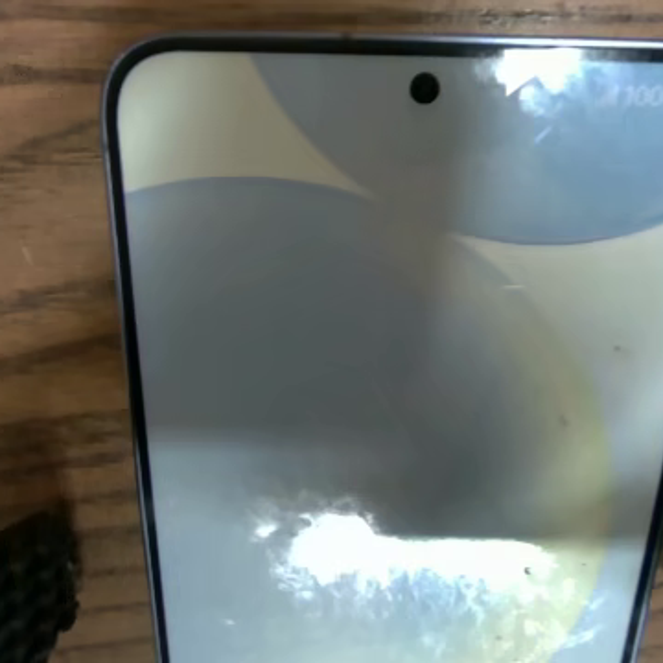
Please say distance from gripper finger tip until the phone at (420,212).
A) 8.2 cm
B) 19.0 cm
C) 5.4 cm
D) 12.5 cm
C)
